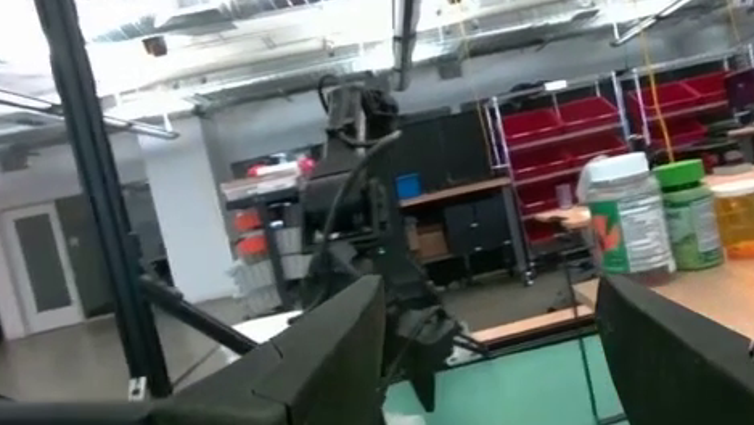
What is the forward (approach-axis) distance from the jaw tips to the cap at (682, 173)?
Roughly 0.344 metres.
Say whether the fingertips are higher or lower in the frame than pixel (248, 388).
Higher.
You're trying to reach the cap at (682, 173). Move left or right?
Right.
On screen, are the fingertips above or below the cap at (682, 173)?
Below.
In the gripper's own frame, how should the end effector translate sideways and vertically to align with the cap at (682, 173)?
Right: 0.204 metres, down: 0.079 metres.
